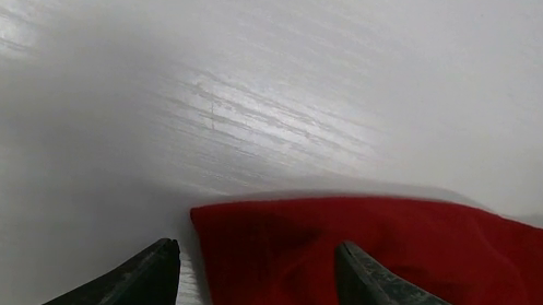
distance from fingertips to the red cloth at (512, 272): 149mm.
